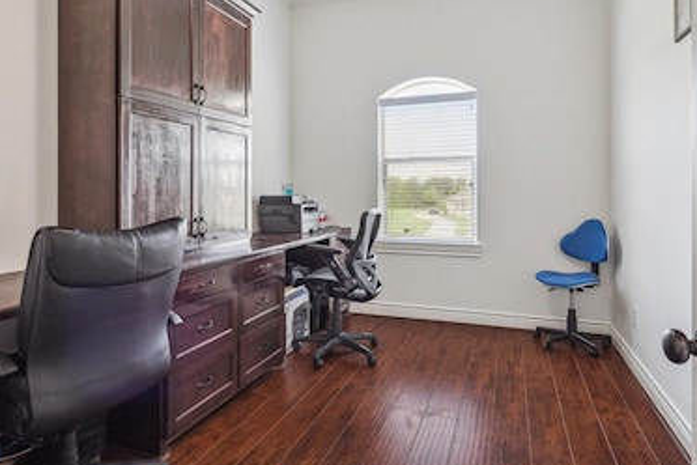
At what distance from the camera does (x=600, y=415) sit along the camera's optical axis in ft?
8.52

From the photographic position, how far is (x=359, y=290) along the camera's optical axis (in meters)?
3.30

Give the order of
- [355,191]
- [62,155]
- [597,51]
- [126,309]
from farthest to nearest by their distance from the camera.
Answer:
[355,191] > [597,51] > [62,155] > [126,309]

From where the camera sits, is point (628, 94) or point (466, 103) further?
point (466, 103)

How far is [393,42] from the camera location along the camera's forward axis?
13.9 ft

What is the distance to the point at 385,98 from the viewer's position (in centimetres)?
434

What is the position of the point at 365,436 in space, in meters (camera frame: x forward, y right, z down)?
(2.35, 0.07, 0.97)

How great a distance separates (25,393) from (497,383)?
2501 mm

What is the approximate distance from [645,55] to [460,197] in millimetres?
1784

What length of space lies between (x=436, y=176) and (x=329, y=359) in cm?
191

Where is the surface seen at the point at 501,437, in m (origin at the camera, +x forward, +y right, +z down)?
(2.36, 0.72, 0.97)

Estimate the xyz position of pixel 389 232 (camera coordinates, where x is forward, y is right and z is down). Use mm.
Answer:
(4461, 370, -16)

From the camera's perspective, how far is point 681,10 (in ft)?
7.24

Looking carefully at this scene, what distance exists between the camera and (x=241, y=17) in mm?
3040

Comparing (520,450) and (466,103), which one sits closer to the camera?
(520,450)

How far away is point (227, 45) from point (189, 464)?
2.34 metres

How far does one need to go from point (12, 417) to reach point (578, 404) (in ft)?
8.70

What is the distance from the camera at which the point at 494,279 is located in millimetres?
4132

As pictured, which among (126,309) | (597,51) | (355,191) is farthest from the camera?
(355,191)

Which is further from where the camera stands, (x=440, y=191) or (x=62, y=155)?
(x=440, y=191)

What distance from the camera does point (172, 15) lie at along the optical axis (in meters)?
2.39

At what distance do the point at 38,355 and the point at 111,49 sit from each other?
4.58 feet

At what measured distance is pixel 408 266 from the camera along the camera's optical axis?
4.38 meters
